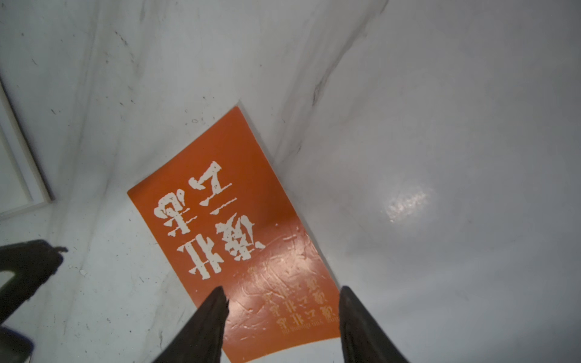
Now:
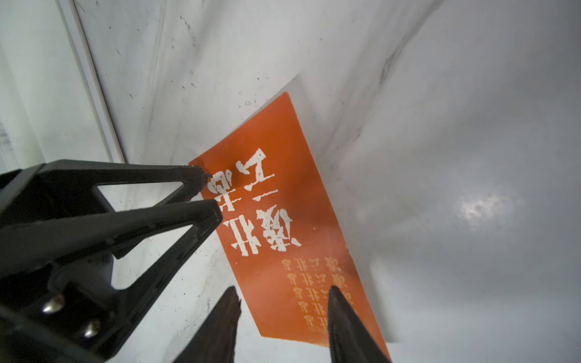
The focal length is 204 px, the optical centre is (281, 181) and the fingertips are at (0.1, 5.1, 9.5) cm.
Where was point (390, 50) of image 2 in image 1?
[318, 78]
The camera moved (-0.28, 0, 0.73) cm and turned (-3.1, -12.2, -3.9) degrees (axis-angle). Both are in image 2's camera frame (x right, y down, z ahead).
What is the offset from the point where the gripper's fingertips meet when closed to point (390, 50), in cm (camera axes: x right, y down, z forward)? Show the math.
Match in image 1: (318, 78)
Lens distortion: small, but non-square pixels can throw off triangulation
Depth ≈ 8.2 cm
Right of the camera ≈ 4.4 cm
Down from the camera ≈ -4.9 cm
From the fingertips = (right, down, depth) − fingertips = (4.4, -4.9, 8.2) − (0.1, 5.1, 9.5) = (4.3, -10.0, -1.3) cm
Would the fingertips close on that exact spot? no
